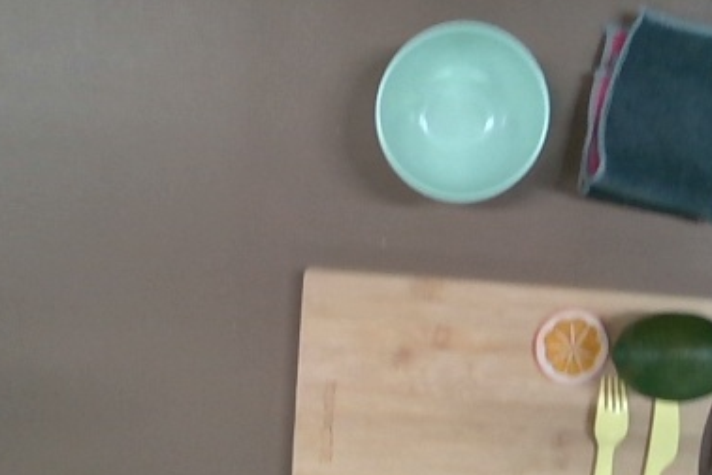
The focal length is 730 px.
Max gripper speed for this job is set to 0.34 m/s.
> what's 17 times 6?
17 times 6 is 102.
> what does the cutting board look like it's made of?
Wood, possibly bamboo
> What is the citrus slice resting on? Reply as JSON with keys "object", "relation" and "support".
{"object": "citrus slice", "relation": "on", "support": "cutting board"}
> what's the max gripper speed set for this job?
The max gripper speed is set to 0.34 m/s.
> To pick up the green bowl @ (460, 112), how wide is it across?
12.0 cm.
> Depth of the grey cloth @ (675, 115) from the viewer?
53.4 cm.
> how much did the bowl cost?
Can't tell from a photo
